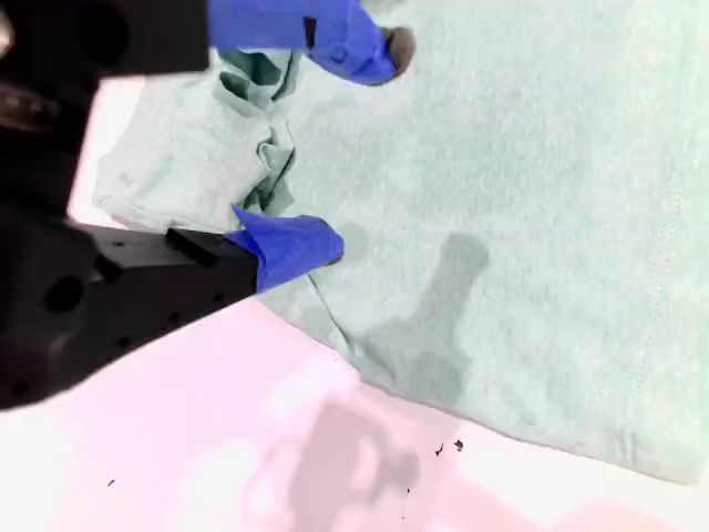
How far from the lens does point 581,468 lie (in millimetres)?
129

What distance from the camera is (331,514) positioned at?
6.50 inches

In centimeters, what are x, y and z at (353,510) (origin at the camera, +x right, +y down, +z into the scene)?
(-0.8, 9.3, 16.1)

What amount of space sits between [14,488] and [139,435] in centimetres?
11.4

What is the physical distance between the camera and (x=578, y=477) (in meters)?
0.129

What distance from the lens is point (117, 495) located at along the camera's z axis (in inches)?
8.89

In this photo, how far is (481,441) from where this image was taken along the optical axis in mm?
143

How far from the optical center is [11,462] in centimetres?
27.6

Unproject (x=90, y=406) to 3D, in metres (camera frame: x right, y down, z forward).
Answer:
(-0.146, 0.083, 0.246)

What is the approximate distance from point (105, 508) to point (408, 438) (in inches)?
6.65

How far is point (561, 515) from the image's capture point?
0.427 feet

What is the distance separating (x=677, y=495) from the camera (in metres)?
0.118

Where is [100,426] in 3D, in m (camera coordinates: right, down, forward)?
(-0.137, 0.092, 0.240)

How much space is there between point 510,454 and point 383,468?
43 mm

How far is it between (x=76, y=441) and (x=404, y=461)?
0.189 meters

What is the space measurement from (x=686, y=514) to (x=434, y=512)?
66 millimetres

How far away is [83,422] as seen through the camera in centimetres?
24.7
